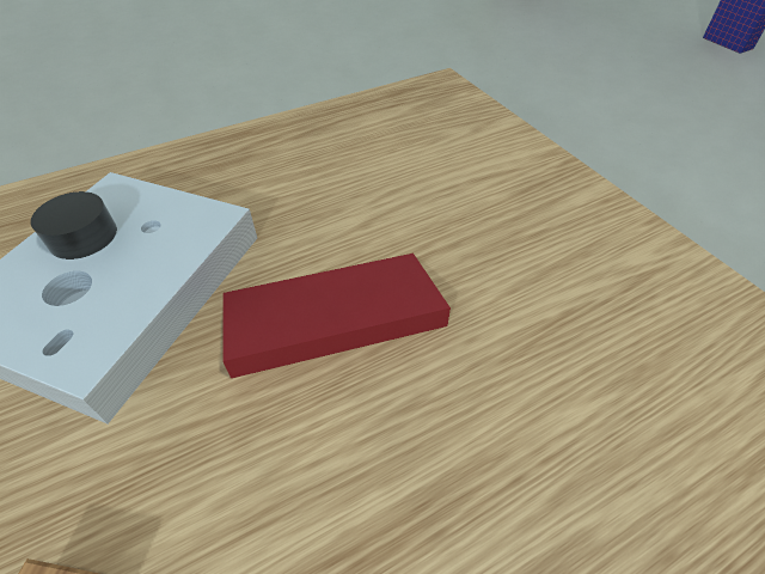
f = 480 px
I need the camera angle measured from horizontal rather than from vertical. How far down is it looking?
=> 49 degrees
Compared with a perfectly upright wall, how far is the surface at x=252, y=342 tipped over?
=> 75 degrees
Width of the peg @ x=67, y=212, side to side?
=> 4 cm
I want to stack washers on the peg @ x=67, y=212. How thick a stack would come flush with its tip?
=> 2 cm
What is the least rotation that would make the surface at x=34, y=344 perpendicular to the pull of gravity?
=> 0 degrees
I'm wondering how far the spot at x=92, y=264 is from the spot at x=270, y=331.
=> 11 cm
